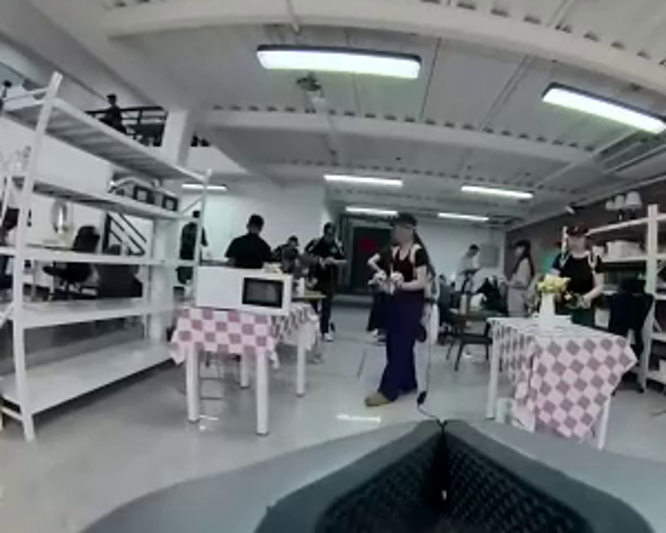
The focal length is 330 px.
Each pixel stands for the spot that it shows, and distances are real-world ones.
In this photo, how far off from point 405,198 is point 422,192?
0.308m

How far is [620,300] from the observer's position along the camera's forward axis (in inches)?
92.26

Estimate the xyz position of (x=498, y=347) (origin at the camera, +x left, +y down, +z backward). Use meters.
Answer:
(-1.112, 0.579, -2.069)

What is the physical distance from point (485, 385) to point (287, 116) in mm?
3813

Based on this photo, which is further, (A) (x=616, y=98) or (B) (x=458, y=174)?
(B) (x=458, y=174)

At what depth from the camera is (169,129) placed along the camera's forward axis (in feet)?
12.359

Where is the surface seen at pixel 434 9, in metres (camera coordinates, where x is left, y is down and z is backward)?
(-0.556, -1.707, -1.812)

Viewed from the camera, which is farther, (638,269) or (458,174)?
(458,174)

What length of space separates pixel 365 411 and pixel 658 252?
3.369m

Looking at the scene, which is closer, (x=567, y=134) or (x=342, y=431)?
(x=342, y=431)

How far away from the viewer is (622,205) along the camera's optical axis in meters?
2.899

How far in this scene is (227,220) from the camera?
5.890m

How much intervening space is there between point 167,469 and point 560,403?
207.7 centimetres

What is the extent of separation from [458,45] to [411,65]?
598 mm

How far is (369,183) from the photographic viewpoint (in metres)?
5.153

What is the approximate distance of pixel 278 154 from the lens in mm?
5509

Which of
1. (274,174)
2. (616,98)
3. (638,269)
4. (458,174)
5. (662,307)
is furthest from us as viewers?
(274,174)

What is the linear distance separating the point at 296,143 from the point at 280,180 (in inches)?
36.11

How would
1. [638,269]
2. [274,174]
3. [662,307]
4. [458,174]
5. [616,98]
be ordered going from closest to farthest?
[616,98] → [662,307] → [638,269] → [458,174] → [274,174]

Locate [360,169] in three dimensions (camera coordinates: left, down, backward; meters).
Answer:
(-0.401, -1.548, -5.285)

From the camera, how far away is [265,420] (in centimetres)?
202.4

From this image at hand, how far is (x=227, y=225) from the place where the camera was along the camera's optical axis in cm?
588.7

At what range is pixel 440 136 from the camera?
146.12 inches
